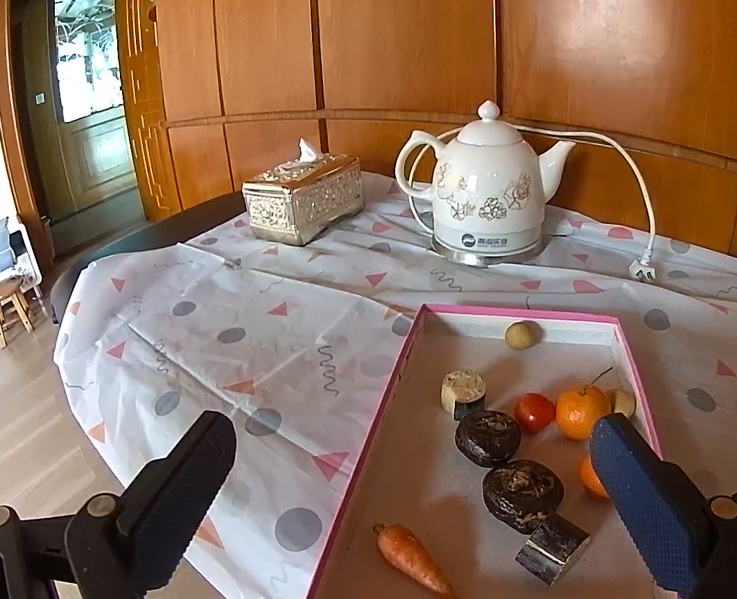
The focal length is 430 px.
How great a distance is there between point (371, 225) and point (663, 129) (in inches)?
17.54

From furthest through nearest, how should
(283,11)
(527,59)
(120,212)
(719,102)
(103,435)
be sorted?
(120,212) → (283,11) → (527,59) → (719,102) → (103,435)

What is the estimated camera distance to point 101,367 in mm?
391

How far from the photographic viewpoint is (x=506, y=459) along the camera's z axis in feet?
0.799

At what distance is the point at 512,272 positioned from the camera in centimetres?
47.6

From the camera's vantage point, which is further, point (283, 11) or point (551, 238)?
point (283, 11)

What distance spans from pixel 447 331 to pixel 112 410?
0.330 meters

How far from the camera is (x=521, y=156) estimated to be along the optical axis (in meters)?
0.459

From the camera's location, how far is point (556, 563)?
0.534 ft

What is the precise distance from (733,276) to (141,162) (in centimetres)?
272.6

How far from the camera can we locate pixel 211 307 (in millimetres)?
481

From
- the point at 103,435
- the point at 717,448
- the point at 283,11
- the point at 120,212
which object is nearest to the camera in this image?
the point at 717,448

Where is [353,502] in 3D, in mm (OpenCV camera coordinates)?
(-11, 117, 227)

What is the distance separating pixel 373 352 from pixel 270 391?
9.9 cm

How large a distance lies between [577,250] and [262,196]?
452mm

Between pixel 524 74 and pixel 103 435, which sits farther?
pixel 524 74

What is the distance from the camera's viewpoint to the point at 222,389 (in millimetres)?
350

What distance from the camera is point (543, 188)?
0.480 metres

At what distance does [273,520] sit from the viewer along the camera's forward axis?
0.786 feet

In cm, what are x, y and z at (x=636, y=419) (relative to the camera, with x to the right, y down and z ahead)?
(18.8, 8.7, 25.2)

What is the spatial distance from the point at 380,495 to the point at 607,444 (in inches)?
7.23

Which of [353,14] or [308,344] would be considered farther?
[353,14]

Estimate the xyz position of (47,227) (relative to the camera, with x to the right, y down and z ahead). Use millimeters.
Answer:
(-2008, -419, 2068)
